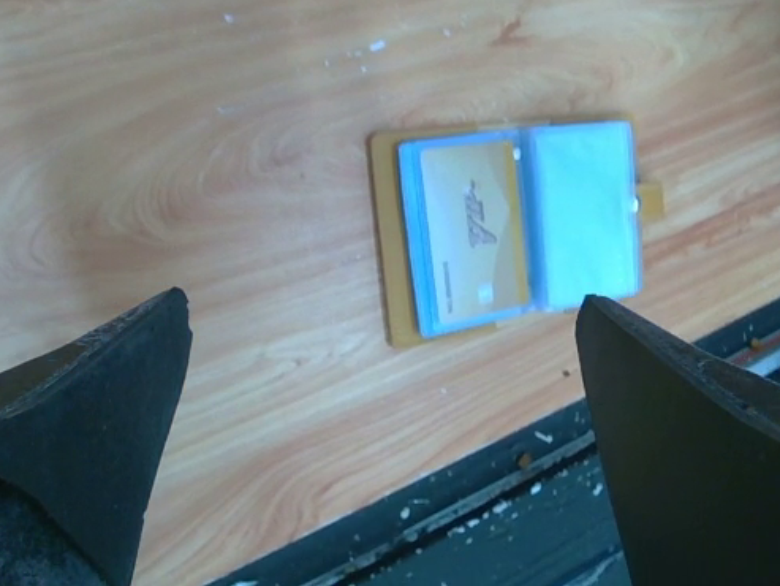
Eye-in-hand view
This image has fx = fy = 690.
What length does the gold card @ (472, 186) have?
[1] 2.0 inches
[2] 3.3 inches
[2] 3.3 inches
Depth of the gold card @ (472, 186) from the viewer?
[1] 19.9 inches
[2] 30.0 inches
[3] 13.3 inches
[3] 13.3 inches
